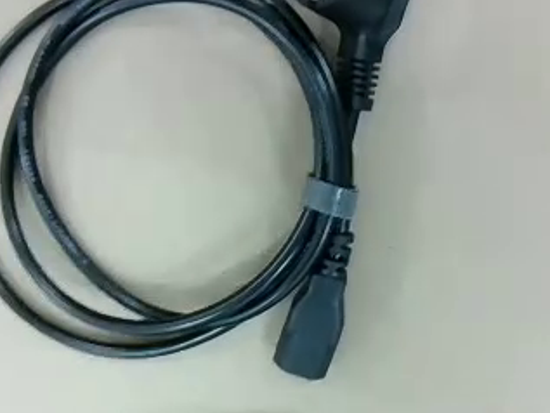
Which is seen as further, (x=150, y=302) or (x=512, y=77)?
(x=150, y=302)

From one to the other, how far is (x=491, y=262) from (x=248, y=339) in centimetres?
10.4

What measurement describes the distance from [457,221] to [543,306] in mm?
53

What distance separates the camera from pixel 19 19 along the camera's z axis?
0.805 ft

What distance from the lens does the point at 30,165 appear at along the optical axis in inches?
9.61

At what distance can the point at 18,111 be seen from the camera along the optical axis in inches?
9.47

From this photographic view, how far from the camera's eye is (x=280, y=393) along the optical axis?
25.6 cm

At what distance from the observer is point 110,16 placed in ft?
0.782

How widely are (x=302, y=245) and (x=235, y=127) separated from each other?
0.054m

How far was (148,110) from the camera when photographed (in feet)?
0.806

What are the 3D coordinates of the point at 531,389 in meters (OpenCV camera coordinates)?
(0.111, 0.077, 0.247)

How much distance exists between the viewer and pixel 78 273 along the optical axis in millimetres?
256

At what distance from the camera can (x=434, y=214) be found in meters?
0.242

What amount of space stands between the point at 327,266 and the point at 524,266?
84mm

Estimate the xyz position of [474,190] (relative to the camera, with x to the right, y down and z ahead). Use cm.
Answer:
(7.8, -0.7, 23.9)
